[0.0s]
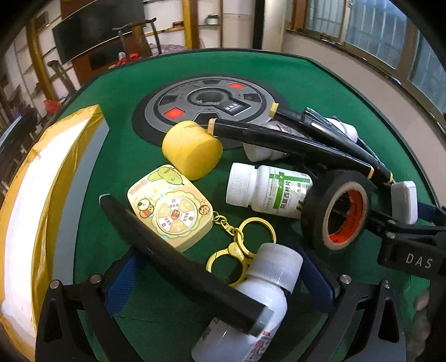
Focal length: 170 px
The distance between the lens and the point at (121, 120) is 21.5 centimeters.
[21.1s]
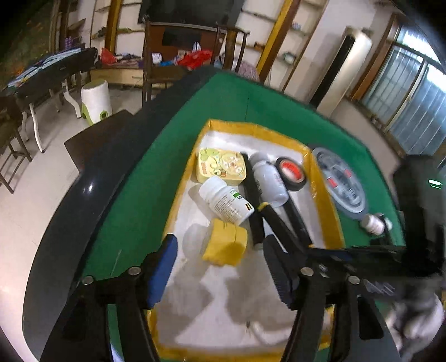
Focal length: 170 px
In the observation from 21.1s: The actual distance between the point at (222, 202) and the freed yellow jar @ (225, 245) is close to 4.8 centimeters.
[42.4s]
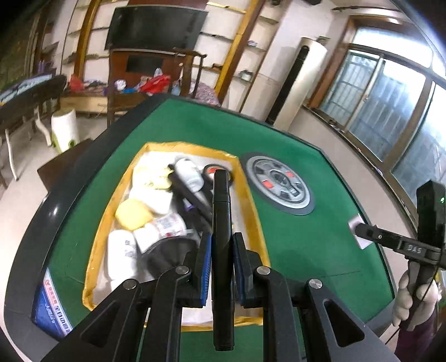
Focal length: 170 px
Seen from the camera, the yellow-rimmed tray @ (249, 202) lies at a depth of 25.5 centimeters.
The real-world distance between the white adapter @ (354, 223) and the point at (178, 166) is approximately 29.8 centimeters.
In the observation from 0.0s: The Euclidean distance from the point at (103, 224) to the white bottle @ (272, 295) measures 14.7 centimeters.
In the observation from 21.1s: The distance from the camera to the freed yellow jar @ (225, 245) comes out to 13.5 centimeters.
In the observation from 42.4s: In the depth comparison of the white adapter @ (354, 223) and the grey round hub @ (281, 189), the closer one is the white adapter.
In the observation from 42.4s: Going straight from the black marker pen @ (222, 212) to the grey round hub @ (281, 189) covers 30.4 centimeters.
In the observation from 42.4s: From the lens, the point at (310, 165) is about 57.9 centimeters away.
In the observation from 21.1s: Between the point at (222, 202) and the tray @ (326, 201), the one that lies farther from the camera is the tray @ (326, 201).
